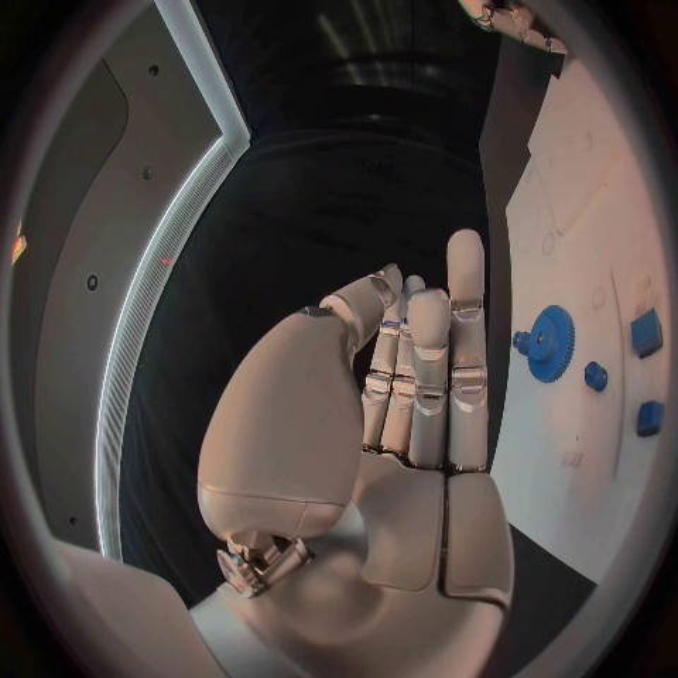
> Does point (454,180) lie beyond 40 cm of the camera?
yes
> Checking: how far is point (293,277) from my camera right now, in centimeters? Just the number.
76.1
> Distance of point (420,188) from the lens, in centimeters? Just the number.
73.7
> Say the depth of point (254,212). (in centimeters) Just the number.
96.2
